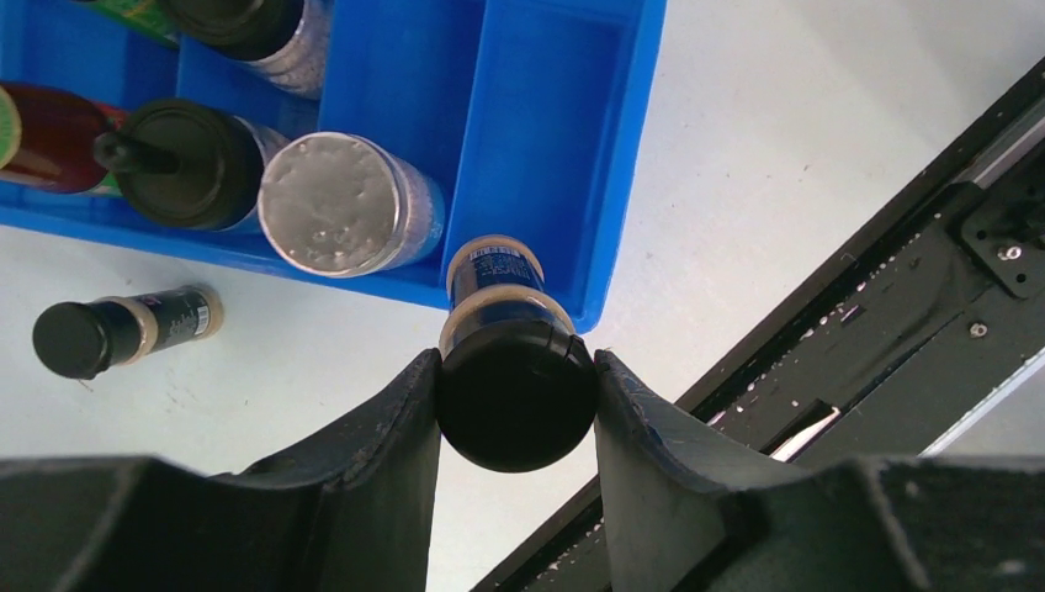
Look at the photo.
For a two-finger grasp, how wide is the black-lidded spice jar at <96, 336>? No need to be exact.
About 4 cm.
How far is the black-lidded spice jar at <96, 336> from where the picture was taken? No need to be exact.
About 27 cm.
